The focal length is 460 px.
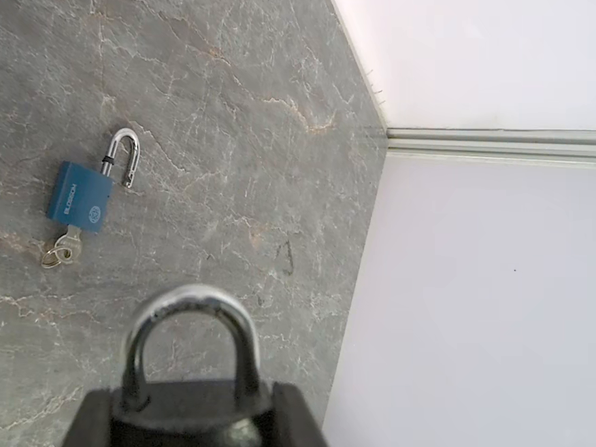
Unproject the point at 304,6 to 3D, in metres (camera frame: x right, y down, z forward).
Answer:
(0.006, -0.230, 0.512)

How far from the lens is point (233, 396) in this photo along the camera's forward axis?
93 mm

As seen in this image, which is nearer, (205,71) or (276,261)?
(205,71)

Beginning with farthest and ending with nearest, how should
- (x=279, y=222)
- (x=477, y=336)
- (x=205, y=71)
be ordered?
(x=477, y=336), (x=279, y=222), (x=205, y=71)

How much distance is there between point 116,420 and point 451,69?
716mm

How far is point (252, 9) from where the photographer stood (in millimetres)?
423

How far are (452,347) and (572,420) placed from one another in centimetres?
13.6

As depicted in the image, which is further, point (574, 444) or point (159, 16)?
point (574, 444)

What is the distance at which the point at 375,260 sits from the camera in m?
0.810

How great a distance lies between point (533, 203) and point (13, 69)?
0.741 metres

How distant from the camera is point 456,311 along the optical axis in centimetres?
75.3

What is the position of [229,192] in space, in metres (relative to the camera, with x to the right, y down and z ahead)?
(-0.066, -0.028, 0.426)

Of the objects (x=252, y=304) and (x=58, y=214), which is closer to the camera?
(x=58, y=214)

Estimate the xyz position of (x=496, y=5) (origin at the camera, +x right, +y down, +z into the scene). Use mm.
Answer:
(227, -247, 595)

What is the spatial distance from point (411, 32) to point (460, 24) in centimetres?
5.7

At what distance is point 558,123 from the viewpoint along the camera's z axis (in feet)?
2.543

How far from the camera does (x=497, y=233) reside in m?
0.779

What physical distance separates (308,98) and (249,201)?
15.8 centimetres

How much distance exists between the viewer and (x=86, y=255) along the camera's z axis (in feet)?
0.940

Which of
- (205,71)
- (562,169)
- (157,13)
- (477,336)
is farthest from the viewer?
(562,169)

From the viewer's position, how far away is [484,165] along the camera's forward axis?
821 millimetres

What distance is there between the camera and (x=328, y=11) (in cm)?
57.0

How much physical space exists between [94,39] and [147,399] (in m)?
0.250
